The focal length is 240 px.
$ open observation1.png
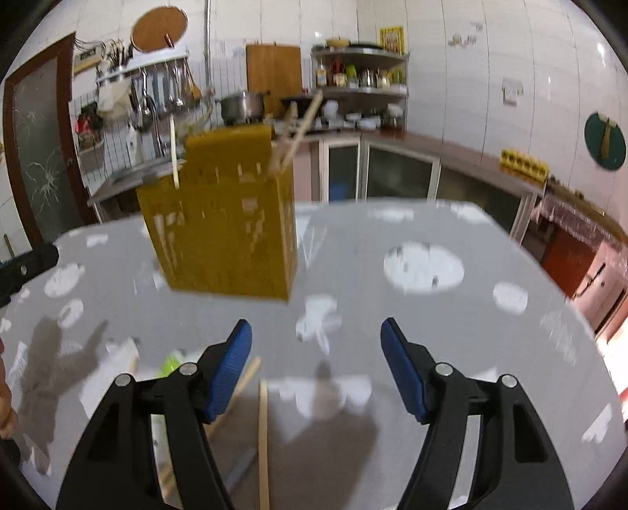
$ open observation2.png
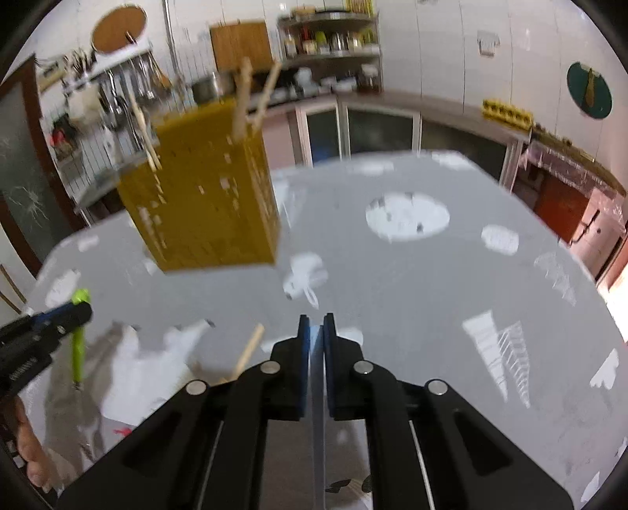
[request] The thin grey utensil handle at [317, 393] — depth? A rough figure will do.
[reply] about 106 mm
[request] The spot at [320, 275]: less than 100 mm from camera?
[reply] no
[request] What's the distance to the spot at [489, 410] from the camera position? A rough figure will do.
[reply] about 115 mm
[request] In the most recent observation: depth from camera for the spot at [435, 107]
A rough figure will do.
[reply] about 889 mm
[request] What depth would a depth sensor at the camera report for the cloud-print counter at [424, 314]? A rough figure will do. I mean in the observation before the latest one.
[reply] about 223 mm
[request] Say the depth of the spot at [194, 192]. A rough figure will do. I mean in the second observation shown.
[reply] about 192 mm
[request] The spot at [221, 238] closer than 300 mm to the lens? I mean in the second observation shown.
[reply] yes
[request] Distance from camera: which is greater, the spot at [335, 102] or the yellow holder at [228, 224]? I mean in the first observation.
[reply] the spot at [335, 102]
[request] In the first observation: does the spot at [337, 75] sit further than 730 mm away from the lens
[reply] yes
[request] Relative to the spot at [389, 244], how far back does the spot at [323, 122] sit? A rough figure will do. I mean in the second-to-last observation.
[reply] about 929 mm
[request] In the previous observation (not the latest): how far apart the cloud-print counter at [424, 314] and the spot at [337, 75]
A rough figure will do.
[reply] about 1857 mm
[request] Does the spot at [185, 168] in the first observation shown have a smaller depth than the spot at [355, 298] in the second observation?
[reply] no
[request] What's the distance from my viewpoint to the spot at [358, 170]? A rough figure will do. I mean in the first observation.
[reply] about 1487 mm
